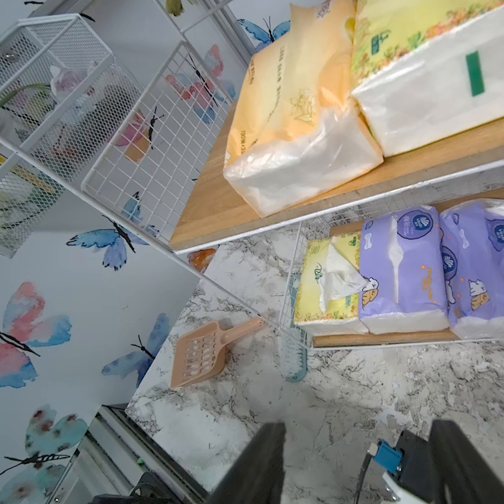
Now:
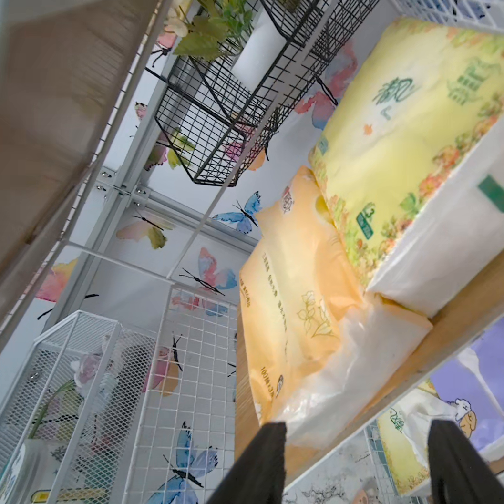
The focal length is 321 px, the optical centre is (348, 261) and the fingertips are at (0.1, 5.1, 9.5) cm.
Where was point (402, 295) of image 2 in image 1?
[374, 119]
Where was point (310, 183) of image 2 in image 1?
[350, 4]
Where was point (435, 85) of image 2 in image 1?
out of view
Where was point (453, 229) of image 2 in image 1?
[433, 83]
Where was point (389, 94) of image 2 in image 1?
out of view
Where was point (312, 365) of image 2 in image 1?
[285, 135]
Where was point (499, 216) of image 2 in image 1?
[469, 97]
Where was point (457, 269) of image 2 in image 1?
[420, 125]
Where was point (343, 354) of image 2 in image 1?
[312, 134]
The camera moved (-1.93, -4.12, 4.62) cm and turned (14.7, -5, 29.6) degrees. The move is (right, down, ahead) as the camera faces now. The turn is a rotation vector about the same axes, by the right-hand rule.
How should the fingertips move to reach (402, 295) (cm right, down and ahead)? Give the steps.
Same point in image 1: (374, 119)
Lens distortion: small, but non-square pixels can throw off triangulation
Depth ≈ 13.3 cm
Right of the camera = (x − centre x) × depth ÷ focal length = (402 − 348) × 13.3 ÷ 321 = 2.2 cm
Down from the camera = (y − centre y) × depth ÷ focal length = (295 − 261) × 13.3 ÷ 321 = 1.4 cm
From the fingertips = (right, down, depth) − fingertips = (2.2, 1.4, 13.3) − (0.1, 5.1, 9.5) = (2.1, -3.7, 3.8) cm
If I closed now, would that point be between the fingertips? no
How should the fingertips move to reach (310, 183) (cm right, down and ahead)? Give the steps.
Same point in image 1: (350, 4)
Lens distortion: small, but non-square pixels can throw off triangulation
Depth ≈ 19.3 cm
Right of the camera ≈ -2.3 cm
Down from the camera ≈ -4.3 cm
From the fingertips = (right, down, depth) − fingertips = (-2.3, -4.3, 19.3) − (0.1, 5.1, 9.5) = (-2.4, -9.4, 9.8) cm
If I closed now, would that point be between the fingertips? no
